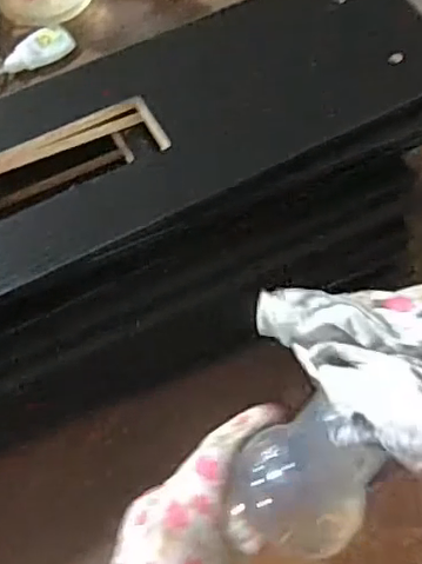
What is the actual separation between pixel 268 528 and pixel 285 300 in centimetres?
11.7

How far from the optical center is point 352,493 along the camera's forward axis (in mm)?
349

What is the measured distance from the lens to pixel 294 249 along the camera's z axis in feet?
1.658

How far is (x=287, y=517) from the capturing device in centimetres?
34.6

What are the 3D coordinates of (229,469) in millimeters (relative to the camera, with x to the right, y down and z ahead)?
(8, 91, 351)

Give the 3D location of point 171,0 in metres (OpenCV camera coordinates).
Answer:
(-0.044, -0.309, 0.701)

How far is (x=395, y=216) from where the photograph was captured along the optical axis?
1.754 feet

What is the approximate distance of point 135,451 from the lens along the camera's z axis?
512 millimetres

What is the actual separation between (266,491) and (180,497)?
42 mm

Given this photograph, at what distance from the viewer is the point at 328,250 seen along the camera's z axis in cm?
52.0

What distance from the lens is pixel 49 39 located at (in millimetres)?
645

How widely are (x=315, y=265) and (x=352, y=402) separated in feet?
0.874

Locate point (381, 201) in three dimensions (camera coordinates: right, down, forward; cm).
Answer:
(12.7, -6.3, 51.8)

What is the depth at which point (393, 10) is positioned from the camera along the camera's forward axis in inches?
19.32

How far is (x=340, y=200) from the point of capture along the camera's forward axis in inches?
19.63
